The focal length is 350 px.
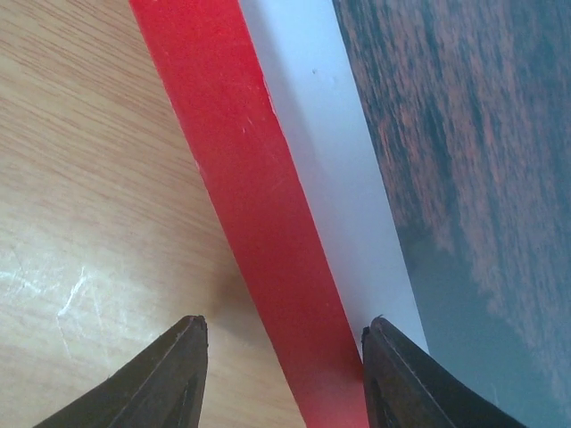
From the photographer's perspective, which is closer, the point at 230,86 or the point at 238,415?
the point at 230,86

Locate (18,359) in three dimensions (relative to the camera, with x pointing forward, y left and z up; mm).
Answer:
(102, 78, -44)

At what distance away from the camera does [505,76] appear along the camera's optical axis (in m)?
0.093

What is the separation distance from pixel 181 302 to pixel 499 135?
0.103m

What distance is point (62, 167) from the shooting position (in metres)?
0.092

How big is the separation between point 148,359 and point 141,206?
0.044 m

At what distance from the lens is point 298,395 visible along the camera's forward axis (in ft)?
0.301

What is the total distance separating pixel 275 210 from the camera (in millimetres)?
80

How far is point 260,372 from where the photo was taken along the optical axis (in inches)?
4.44

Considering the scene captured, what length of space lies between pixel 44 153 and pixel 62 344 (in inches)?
2.21

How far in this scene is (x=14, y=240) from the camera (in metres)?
0.095

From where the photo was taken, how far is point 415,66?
0.288 feet

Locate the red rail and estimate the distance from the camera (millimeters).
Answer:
(250, 196), 79 millimeters

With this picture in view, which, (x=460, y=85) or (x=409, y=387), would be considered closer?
(x=409, y=387)

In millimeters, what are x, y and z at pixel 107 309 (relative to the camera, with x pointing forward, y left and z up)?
(102, 51, -29)

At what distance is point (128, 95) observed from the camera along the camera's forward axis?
3.55 inches

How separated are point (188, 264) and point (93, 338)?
0.037 meters

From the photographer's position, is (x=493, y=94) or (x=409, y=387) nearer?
(x=409, y=387)
